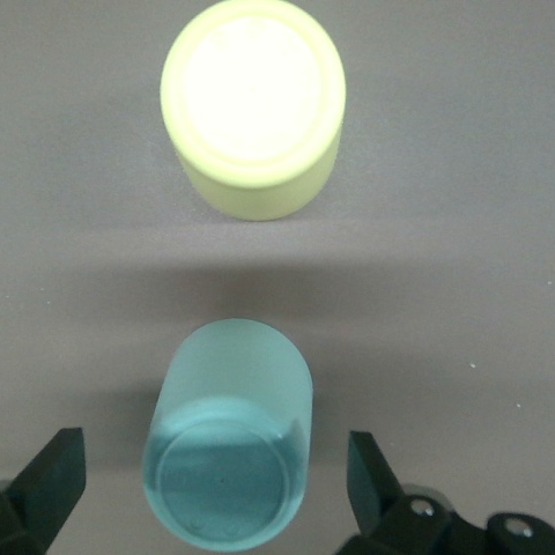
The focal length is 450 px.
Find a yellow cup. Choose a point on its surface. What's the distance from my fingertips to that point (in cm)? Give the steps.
Where the fingertips would meet: pixel (220, 442), depth ~ 16.4 cm
Yellow cup: pixel (253, 81), depth ~ 13.1 cm
Forward = object depth - fingertip depth = 13.1 - 16.4 = -3.3 cm
Right of the fingertips ~ 1.2 cm
Down from the fingertips ~ -11.8 cm
Straight-line distance = sqrt(forward**2 + right**2 + down**2) = sqrt((-3.3)**2 + 1.2**2 + (-11.8)**2) = 12.3 cm
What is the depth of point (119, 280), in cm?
22.4
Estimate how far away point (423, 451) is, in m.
0.23
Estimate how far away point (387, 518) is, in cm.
10.2
